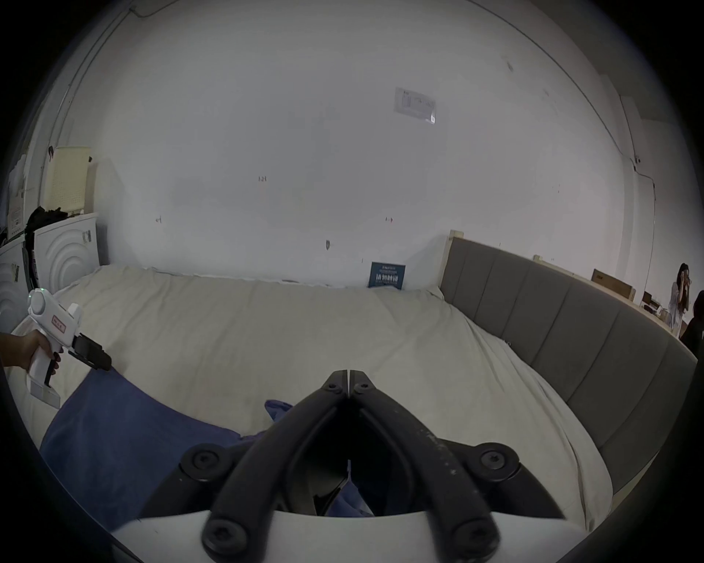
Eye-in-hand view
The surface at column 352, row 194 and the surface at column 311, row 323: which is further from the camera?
the surface at column 352, row 194
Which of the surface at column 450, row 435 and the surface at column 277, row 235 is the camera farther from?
the surface at column 277, row 235
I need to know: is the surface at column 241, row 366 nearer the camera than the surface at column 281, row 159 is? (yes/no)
yes
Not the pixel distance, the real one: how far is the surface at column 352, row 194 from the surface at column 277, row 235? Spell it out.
forty centimetres
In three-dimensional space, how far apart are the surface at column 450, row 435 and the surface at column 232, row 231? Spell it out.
one hundred nine centimetres
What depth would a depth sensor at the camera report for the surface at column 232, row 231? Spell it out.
eighty-eight centimetres
